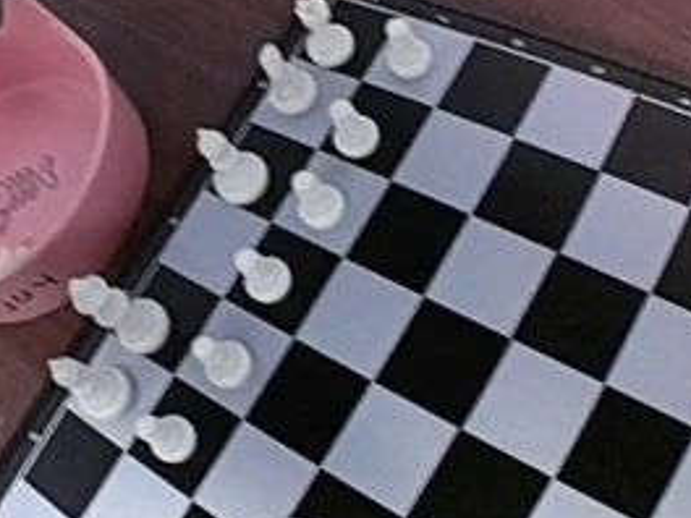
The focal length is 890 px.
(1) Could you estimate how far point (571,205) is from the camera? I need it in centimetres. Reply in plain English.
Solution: Point (571,205) appears at a camera distance of 28.1 cm.
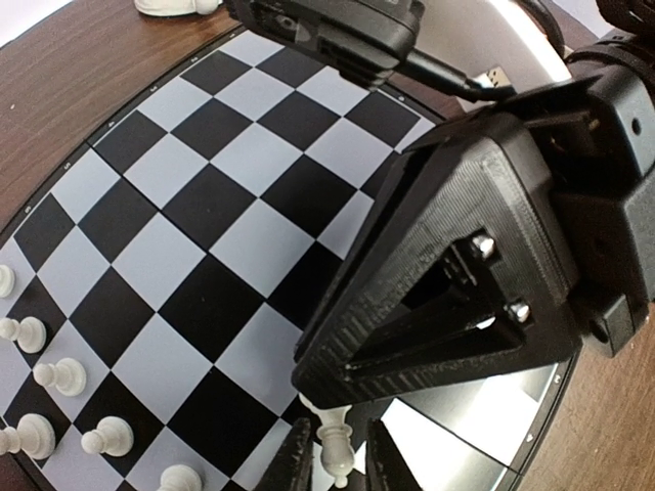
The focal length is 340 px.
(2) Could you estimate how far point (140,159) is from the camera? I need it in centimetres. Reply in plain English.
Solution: Point (140,159) appears at a camera distance of 14.6 cm.
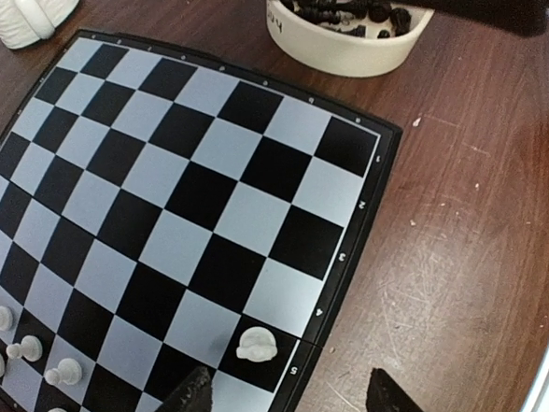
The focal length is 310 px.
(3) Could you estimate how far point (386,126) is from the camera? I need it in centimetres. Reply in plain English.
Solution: Point (386,126) appears at a camera distance of 18.6 cm.
